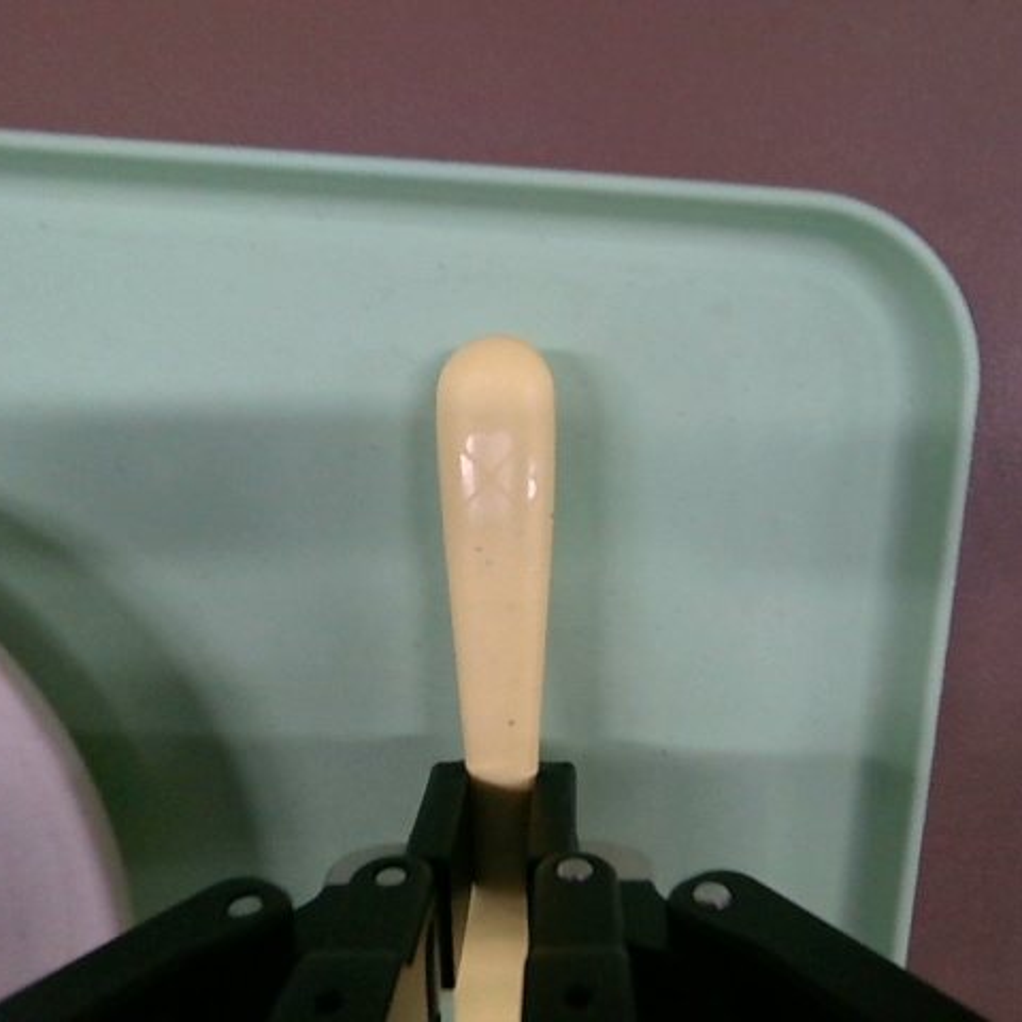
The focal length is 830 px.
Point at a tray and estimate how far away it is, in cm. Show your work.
Location: (158, 360)
Edges: (381, 840), (431, 165)
Size in the image = sqrt((431 - 381)**2 + (840 - 165)**2) = 677 px
Physical size ~ 13.4 cm
Depth = focal length * physical size / size in the image = 830 * 13.4 / 677 = 16.4 cm
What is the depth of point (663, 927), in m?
0.113
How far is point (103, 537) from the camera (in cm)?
16.6
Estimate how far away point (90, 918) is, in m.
0.163
